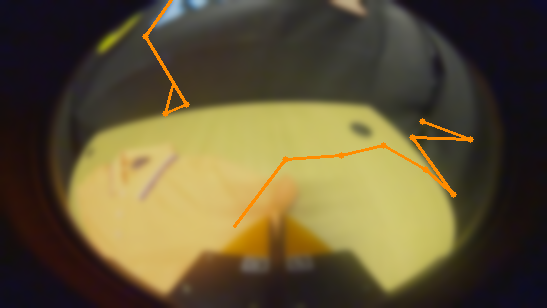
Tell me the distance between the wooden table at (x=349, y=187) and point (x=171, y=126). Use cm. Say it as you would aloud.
thirty-eight centimetres
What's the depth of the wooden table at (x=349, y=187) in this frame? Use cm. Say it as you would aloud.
eighteen centimetres
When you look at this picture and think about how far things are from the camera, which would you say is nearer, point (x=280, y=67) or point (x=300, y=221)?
point (x=300, y=221)
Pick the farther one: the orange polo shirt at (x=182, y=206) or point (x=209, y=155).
point (x=209, y=155)
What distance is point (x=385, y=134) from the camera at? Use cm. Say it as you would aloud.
twenty-seven centimetres
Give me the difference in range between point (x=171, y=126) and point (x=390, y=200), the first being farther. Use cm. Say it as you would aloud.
twelve centimetres
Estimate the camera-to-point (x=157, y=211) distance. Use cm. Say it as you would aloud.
thirteen centimetres
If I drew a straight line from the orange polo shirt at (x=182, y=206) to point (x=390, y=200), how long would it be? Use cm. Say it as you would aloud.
twenty-eight centimetres
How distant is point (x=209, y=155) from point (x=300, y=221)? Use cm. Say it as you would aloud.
seventeen centimetres
